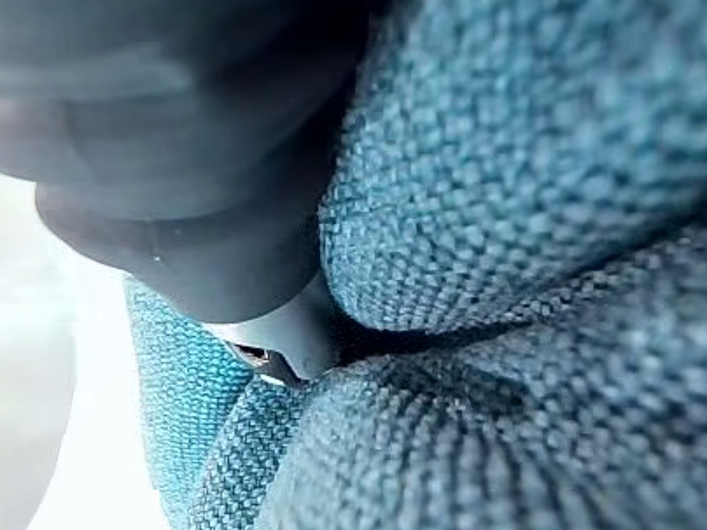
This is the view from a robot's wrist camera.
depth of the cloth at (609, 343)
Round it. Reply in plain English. About 5 cm from the camera.
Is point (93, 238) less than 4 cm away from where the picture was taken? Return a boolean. False
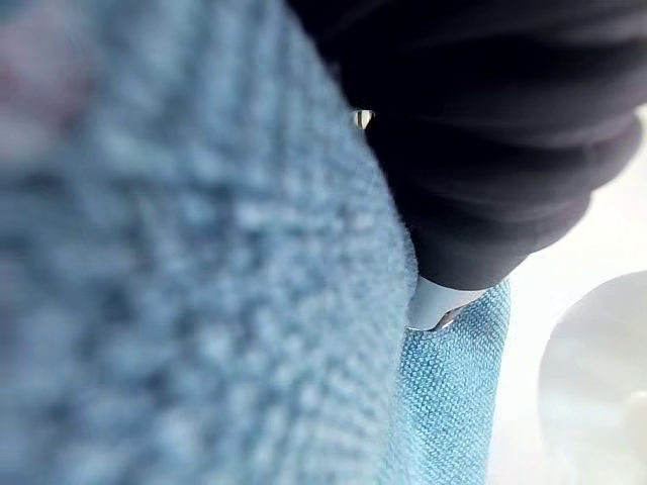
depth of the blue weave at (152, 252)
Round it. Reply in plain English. About 3 cm from the camera.
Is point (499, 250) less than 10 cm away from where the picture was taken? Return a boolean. True
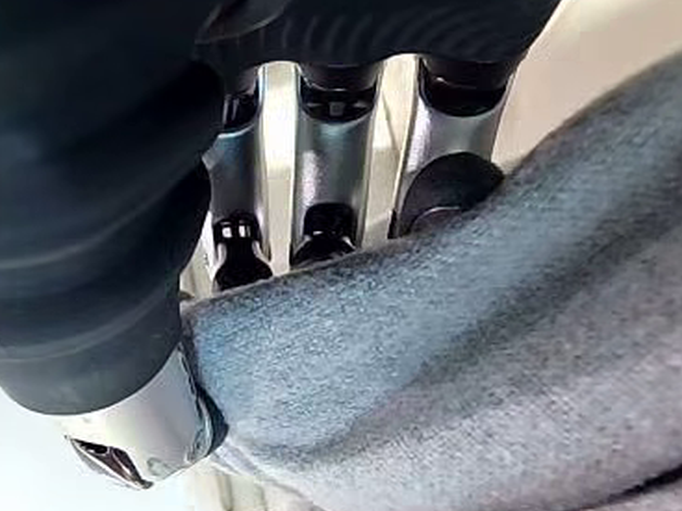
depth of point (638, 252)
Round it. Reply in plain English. About 9 cm from the camera.
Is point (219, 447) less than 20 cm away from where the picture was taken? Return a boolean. True
